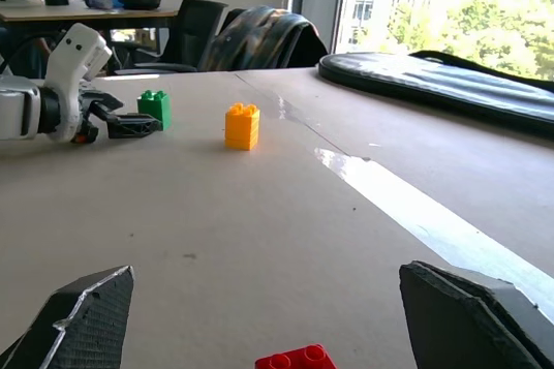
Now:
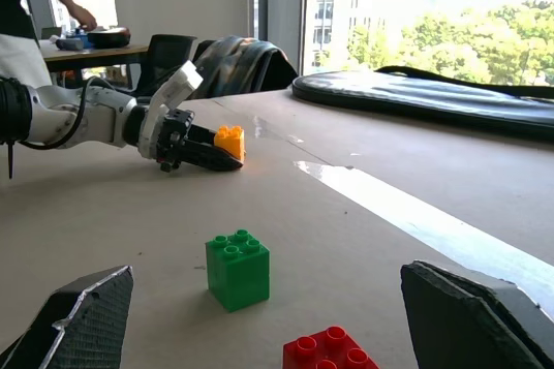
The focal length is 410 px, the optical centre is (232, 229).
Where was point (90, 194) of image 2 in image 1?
[91, 166]
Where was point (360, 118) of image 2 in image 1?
[386, 105]
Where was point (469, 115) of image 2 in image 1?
[504, 111]
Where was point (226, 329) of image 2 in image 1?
[206, 327]
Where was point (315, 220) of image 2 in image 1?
[320, 215]
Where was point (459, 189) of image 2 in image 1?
[481, 194]
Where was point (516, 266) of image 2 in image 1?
[531, 287]
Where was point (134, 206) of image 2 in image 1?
[134, 182]
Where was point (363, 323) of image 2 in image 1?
[353, 335]
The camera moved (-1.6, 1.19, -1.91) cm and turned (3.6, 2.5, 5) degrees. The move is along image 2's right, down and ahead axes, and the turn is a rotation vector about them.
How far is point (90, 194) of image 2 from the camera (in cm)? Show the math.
In image 1: (91, 166)
Lens distortion: small
Corrected for the turn = (91, 166) rotated by (-3.6, -2.5, -5) degrees = (68, 205)
Disparity in x = 68 - 90 = -22 px
Pixels from centre = 68 - 232 = -164 px
Depth = (focal length × move right - pixels from centre × move ahead) / disparity = (410 × (-1.6) - (-164) × (-1.91)) / (-22) = (-656 - 313.24) / (-22) = -969.24 / (-22) = 44.1 cm
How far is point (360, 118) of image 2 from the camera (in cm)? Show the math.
In image 1: (386, 105)
Lens distortion: small
Corrected for the turn = (386, 105) rotated by (-3.6, -2.5, -5) degrees = (354, 122)
Disparity in x = 354 - 360 = -6 px, too small to triangulate
Estimated depth ≈ 69.7 cm
